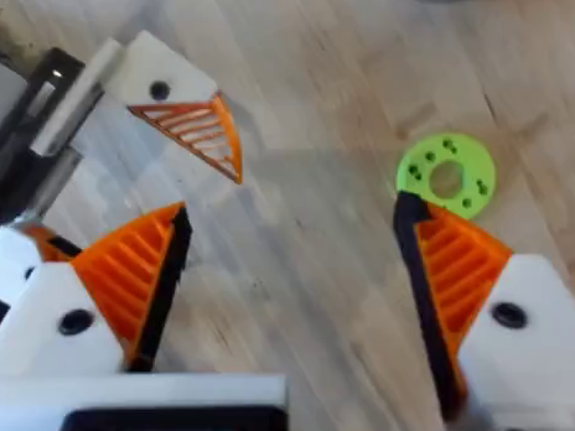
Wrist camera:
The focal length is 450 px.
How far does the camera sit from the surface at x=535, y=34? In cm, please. Around 43.8 centimetres.
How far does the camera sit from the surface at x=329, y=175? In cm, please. Around 44.5 centimetres.
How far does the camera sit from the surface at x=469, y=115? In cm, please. Around 44.4 centimetres.
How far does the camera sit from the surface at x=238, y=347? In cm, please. Around 45.7 centimetres.
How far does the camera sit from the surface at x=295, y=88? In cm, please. Around 43.6 centimetres.
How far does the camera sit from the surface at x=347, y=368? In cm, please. Around 46.3 centimetres.
